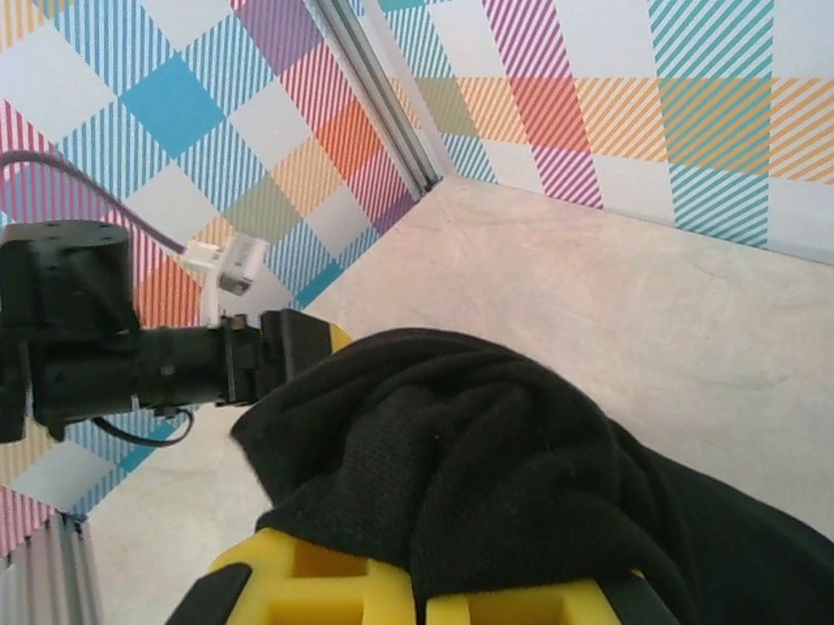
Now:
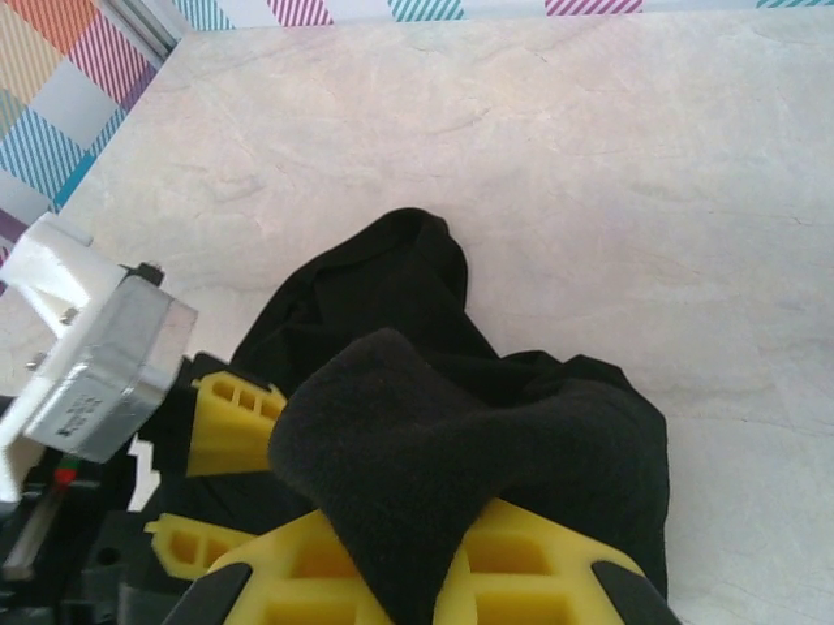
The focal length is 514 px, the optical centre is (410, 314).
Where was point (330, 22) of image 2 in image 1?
[599, 207]
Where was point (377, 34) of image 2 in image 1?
[652, 236]
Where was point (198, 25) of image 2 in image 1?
[463, 170]
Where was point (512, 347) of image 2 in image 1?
out of view
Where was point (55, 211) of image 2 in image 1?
[293, 306]
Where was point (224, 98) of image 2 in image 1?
[473, 254]
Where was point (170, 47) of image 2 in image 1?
[430, 182]
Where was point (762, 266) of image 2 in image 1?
out of view
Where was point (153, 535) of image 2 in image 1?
moved
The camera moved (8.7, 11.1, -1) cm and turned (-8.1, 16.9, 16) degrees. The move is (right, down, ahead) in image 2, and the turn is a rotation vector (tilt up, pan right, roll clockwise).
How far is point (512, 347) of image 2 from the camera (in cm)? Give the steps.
In image 1: out of view, so can't triangulate
Estimated depth ≈ 36.0 cm
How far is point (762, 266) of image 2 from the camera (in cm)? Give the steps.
In image 1: out of view, so can't triangulate
Estimated depth ≈ 32.0 cm
